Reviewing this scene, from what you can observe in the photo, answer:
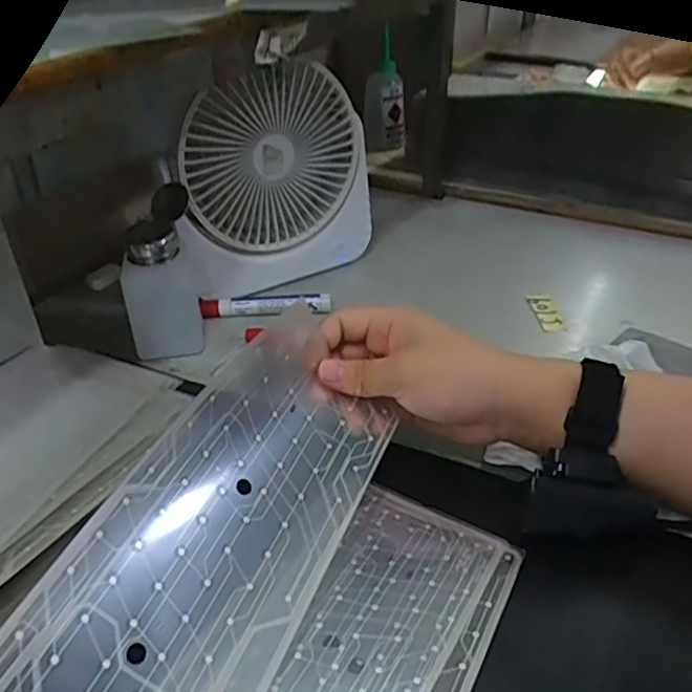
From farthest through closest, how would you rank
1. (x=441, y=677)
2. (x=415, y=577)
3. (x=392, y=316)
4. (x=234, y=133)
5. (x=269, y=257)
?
(x=269, y=257)
(x=234, y=133)
(x=392, y=316)
(x=415, y=577)
(x=441, y=677)

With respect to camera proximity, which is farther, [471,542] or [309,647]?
[471,542]

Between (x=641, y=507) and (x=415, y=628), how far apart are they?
0.14 meters

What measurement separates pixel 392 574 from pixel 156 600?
5.01 inches

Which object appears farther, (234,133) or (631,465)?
(234,133)

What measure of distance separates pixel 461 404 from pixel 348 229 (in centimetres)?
30.1

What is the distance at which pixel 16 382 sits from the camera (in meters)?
0.46

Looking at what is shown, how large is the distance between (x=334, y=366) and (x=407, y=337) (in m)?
0.05

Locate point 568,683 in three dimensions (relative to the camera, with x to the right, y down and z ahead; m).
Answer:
(0.105, 0.159, 0.308)

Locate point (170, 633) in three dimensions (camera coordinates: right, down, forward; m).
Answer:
(-0.079, 0.130, 0.296)

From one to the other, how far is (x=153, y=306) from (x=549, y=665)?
36.9 cm

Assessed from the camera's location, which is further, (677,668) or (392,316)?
(392,316)

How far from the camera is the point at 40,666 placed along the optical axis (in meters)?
0.27

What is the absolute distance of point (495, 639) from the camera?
1.067 feet

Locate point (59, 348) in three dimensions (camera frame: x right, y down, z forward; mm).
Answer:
(-219, 2, 500)

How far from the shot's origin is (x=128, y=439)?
0.41 m

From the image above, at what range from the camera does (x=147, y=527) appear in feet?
1.02

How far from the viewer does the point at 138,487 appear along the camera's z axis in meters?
0.31

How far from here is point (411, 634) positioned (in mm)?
328

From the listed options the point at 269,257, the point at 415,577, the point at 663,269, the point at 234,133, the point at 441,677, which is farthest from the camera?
the point at 663,269

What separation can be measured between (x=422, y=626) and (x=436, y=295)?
14.76 inches

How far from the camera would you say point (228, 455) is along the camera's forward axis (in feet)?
1.15

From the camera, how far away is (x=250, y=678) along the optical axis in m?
0.31
